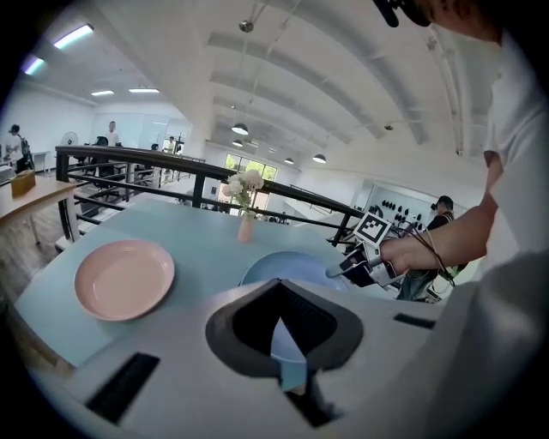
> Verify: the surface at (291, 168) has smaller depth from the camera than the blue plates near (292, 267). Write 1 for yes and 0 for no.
0
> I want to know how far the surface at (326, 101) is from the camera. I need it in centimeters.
287.3 cm.
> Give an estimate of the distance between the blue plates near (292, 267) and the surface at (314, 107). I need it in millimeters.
4847 mm.
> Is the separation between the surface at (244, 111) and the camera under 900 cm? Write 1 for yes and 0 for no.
1
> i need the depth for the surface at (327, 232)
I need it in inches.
122.6 in.
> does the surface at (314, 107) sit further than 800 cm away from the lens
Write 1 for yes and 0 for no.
0
